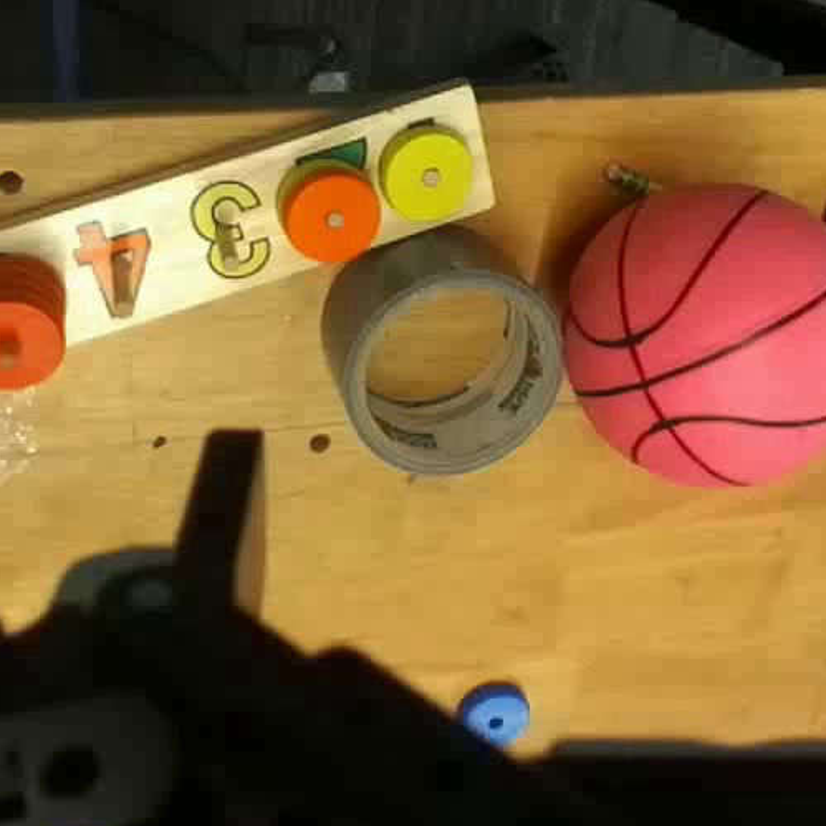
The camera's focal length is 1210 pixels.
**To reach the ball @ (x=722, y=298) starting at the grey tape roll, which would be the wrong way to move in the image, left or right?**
left

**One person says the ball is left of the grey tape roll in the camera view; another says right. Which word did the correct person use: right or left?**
right

